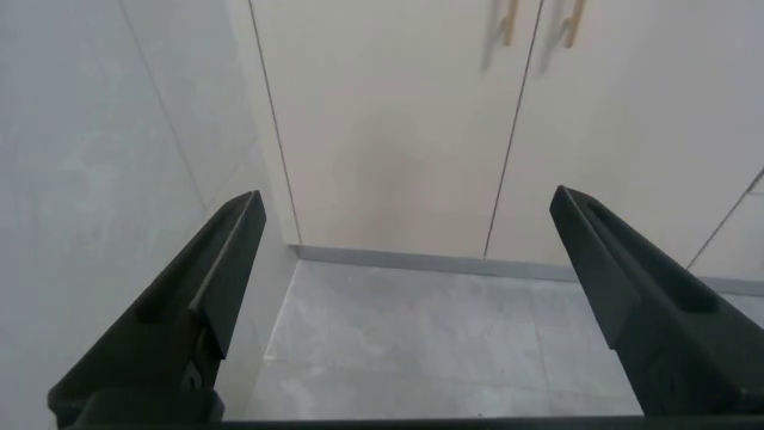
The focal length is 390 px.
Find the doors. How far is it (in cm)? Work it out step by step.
Position in the image: (394, 120)
Edges: (277, 129), (510, 129)
Span in pixels = 510 - 277 = 233 px
Physical span ≈ 38.8 cm
Distance from the camera = focal length × physical span / span in pixels = 390 × 38.8 / 233 = 64.9 cm
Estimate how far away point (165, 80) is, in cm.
43.8
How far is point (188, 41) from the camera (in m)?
0.467
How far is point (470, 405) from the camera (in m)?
0.717
